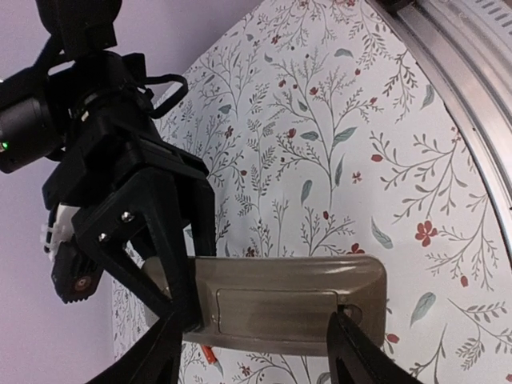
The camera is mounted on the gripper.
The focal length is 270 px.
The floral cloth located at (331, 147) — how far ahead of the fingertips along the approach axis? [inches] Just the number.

7.6

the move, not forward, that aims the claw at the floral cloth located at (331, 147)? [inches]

3.0 to the right; 0.5 up

